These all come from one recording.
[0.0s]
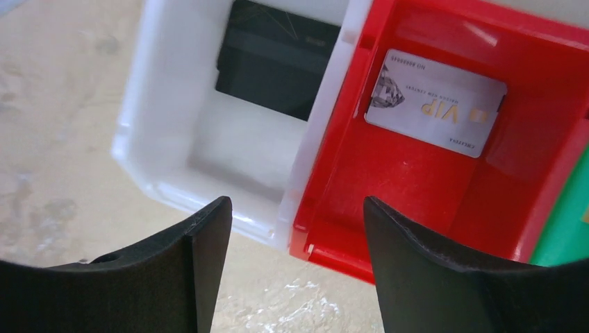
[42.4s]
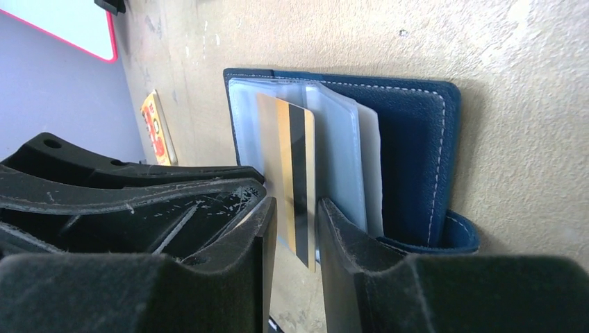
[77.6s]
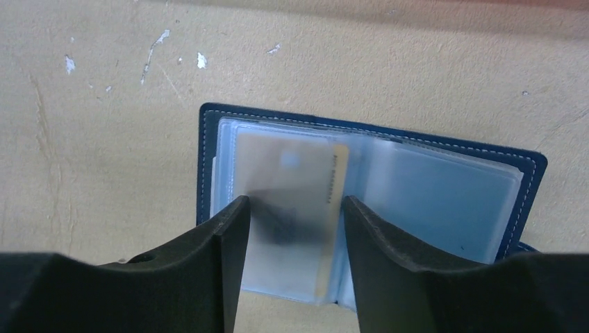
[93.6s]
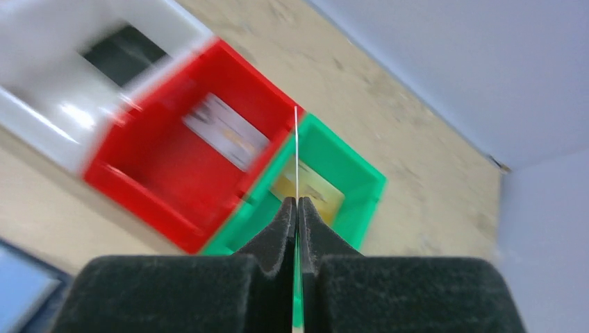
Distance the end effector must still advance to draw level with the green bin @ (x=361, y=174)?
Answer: Approx. 13.3 centimetres.
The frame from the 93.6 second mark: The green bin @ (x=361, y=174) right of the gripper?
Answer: Yes.
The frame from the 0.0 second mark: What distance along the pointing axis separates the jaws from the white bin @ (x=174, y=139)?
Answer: Approx. 7.6 centimetres.
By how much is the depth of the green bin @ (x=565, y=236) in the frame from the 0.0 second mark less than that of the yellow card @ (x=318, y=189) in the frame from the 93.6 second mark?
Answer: 22.8 centimetres.
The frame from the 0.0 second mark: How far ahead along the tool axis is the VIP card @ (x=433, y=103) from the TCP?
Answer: Approx. 9.5 centimetres.
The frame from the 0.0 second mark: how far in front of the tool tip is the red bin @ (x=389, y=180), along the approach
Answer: Approx. 5.9 centimetres.
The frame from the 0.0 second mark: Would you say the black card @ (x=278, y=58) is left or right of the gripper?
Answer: Left.
